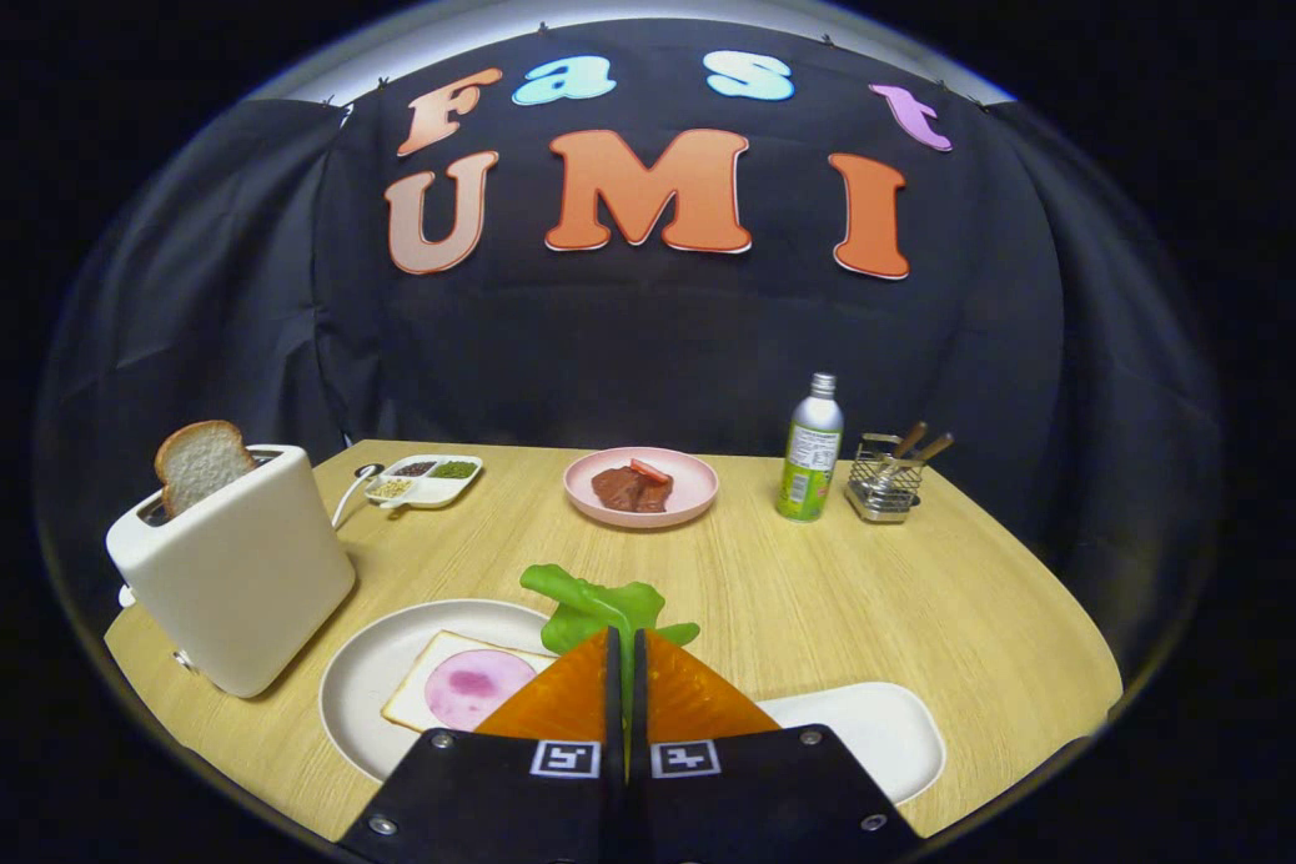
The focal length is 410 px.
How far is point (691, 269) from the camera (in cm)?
62.6
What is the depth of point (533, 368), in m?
0.761
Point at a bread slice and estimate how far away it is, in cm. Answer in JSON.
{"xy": [410, 713], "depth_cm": 18.0}
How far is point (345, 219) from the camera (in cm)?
63.5
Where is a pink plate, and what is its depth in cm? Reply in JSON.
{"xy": [632, 520], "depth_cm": 45.1}
